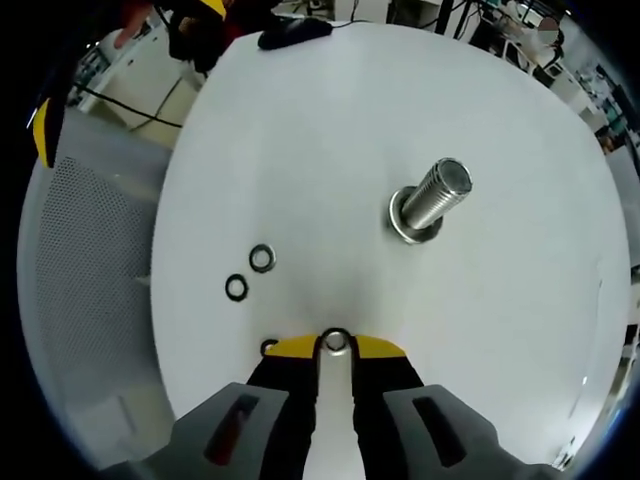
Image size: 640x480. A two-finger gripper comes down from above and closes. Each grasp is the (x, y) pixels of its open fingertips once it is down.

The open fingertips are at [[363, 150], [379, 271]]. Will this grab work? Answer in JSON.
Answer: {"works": false, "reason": "misses"}

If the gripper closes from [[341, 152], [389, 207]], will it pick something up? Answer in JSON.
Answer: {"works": false, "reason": "finger_hits_object"}

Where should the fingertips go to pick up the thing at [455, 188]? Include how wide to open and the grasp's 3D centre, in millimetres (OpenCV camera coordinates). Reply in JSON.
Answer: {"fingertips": [[415, 151], [437, 266]], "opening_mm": 65, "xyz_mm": [52, -22, 99]}

